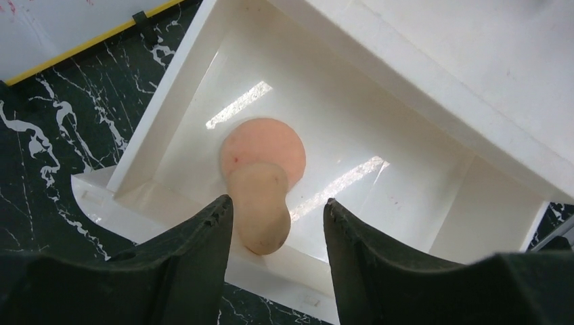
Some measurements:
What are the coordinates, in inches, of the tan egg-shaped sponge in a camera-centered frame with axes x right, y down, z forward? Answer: (-0.5, 1.1, 6.5)
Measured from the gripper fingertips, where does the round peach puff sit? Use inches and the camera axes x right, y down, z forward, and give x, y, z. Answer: (-0.3, -1.3, 2.0)
